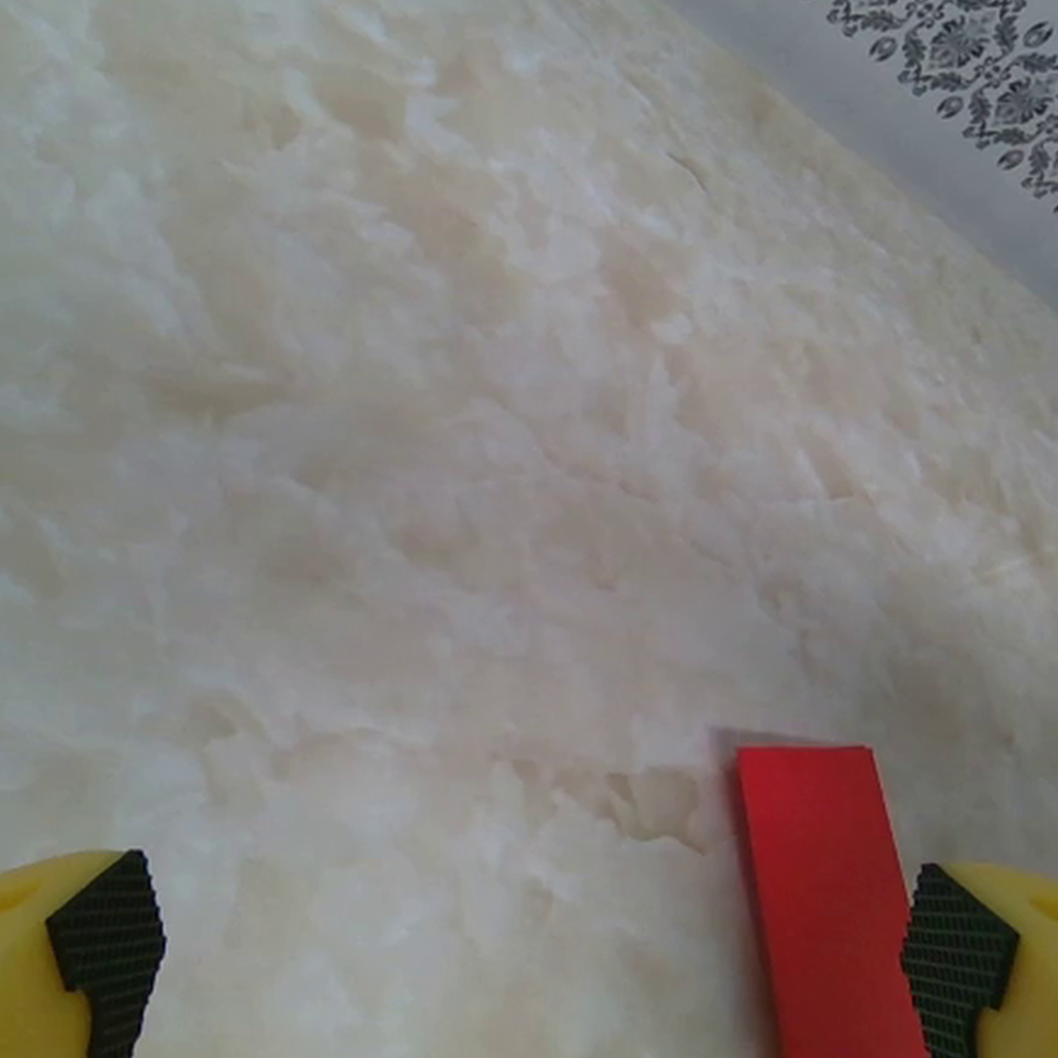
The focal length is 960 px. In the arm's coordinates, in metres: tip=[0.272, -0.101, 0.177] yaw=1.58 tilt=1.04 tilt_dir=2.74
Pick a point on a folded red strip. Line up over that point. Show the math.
Folded red strip: pixel (825, 913)
Going straight down, the gripper lands at: (121, 967)
Gap right in the image ≈ 0.216 m
Gap up in the image ≈ 0.024 m
Image right, in the arm's axes = (cos(yaw), sin(yaw)) = (cos(1.58), sin(1.58)) = (-0.009, 1.000)
Image up, in the arm's axes = (-sin(yaw), cos(yaw)) = (-1.000, -0.009)
Move = gap right * image right + gap up * image up = 0.216 * (-0.009, 1.000) + 0.024 * (-1.000, -0.009) = (-0.026, 0.216) m
Target = tip + move = (0.272, -0.101) + (-0.026, 0.216) = (0.246, 0.115) m
Length of the move = sqrt((-0.026)^2 + 0.216^2) = 0.218 m
Lined up already (within 0.02 m)? 0.218 >= 0.02, so no
